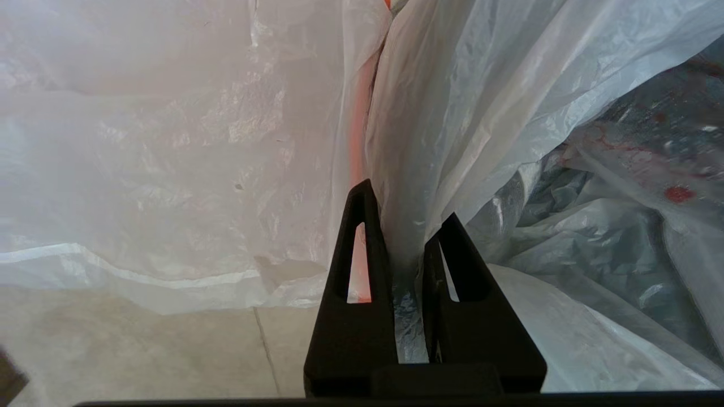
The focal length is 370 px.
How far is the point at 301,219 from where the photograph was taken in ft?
0.937

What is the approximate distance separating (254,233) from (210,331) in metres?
0.274

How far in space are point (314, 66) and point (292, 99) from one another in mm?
27

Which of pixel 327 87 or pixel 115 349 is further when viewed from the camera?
pixel 115 349

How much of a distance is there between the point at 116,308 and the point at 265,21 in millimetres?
390

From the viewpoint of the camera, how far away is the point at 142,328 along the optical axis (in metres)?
0.468

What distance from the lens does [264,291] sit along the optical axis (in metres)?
0.298

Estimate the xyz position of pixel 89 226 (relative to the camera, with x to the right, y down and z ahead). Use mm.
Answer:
(-208, 14, 287)

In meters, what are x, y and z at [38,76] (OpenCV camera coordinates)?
(-0.233, -0.096, 0.272)

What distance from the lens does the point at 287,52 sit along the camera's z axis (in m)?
0.258

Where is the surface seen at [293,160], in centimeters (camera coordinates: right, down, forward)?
(-4.8, -3.6, 27.3)

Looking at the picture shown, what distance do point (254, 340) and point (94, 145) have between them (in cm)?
32.9

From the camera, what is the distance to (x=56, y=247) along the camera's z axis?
0.967 ft

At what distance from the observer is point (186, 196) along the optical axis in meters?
0.275

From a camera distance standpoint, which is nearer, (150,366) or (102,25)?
(102,25)

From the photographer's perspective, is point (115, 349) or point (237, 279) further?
point (115, 349)

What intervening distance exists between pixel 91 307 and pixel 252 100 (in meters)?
0.361

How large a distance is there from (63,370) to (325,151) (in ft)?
1.547

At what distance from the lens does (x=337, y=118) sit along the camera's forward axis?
0.860 feet

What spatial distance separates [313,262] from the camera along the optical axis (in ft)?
0.959

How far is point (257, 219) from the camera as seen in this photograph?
0.929 feet
